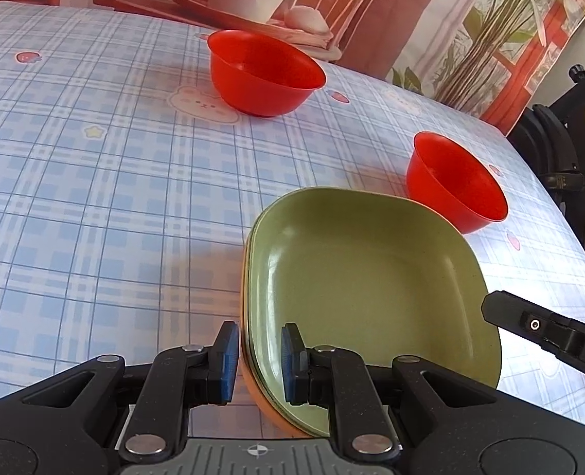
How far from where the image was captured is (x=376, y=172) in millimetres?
372

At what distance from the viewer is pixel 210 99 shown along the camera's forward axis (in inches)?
13.42

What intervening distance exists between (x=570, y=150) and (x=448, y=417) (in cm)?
104.0

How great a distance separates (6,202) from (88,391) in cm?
18.5

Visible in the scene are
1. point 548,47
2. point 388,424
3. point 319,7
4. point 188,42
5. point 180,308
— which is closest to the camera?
point 388,424

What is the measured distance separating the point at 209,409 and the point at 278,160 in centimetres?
21.2

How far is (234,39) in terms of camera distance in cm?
35.1

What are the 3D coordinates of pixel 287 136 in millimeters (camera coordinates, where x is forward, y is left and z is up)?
(350, 4, 93)

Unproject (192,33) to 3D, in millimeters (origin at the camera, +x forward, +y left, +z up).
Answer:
(436, 124, 265)

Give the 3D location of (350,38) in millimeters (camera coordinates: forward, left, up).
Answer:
(678, -121, 388)

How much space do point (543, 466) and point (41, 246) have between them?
9.27 inches

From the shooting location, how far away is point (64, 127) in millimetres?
247

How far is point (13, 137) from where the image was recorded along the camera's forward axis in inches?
8.70

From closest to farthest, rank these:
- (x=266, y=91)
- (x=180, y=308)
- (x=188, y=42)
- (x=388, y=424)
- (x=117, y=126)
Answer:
(x=388, y=424) < (x=180, y=308) < (x=117, y=126) < (x=266, y=91) < (x=188, y=42)

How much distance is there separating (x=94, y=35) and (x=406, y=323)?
42.5 cm

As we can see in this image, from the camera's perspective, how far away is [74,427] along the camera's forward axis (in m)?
0.058

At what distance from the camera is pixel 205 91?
34.8 centimetres

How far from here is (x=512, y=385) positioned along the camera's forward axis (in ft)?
0.878

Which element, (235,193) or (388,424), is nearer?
(388,424)

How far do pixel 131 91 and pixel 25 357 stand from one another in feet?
0.814

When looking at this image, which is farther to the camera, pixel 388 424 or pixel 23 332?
pixel 23 332

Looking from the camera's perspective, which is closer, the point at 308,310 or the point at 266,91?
the point at 308,310

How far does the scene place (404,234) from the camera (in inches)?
9.26
